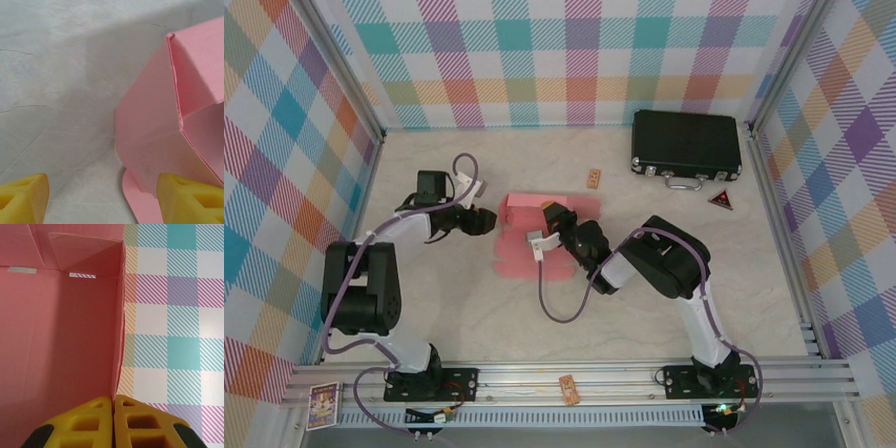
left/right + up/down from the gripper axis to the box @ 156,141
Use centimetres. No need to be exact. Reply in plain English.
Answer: That's 3 centimeters right and 2 centimeters up.
